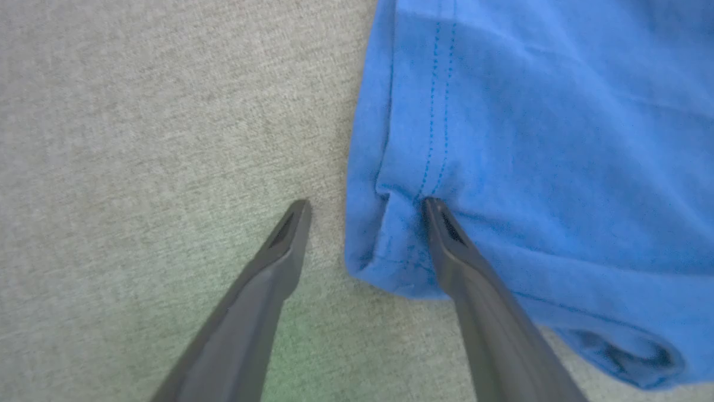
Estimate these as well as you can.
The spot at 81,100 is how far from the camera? About 9.8 centimeters.
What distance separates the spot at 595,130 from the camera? About 8.9 centimeters.
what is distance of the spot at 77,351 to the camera About 9.5 centimeters.
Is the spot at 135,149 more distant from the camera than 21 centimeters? Nope.
